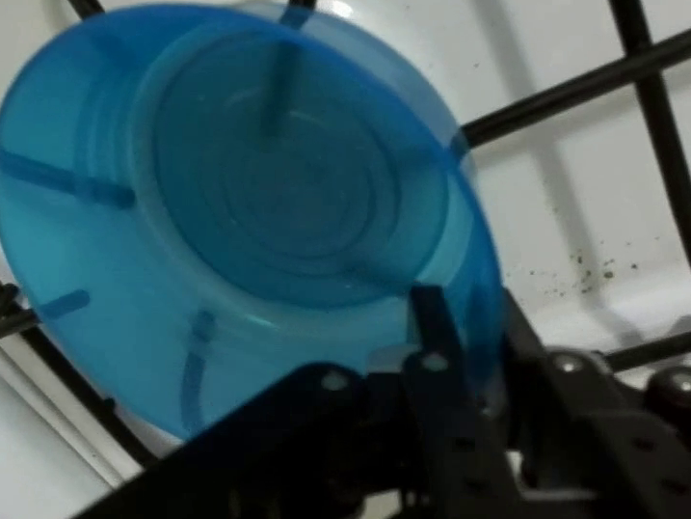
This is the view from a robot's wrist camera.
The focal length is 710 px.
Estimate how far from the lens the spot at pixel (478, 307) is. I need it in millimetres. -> The depth is 155 mm.
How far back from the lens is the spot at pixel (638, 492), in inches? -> It's roughly 3.4 in from the lens.
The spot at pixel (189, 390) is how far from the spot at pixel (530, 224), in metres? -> Approximately 0.130 m.
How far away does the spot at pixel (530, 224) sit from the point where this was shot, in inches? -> Estimated at 9.8 in.
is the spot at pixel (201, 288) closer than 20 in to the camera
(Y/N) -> Y
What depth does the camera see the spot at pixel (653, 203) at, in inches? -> That's 9.5 in.
